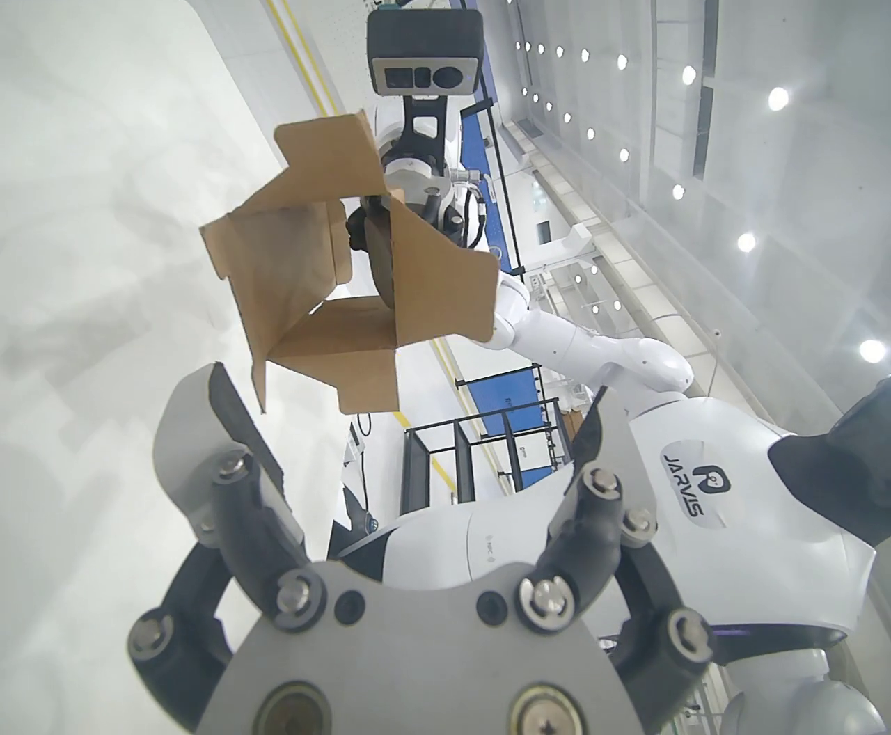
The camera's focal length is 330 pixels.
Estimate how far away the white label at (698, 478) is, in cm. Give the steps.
Real size ≈ 9.6 cm
Edges: (682, 441), (720, 527)
Size in pixels = √((720 − 682)² + (527 − 441)²) = 94 px
Depth = focal length × real size / size in pixels = 330 × 9.6 / 94 = 33.7 cm
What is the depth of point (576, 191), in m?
5.999
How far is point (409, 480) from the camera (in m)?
2.115
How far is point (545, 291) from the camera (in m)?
5.790
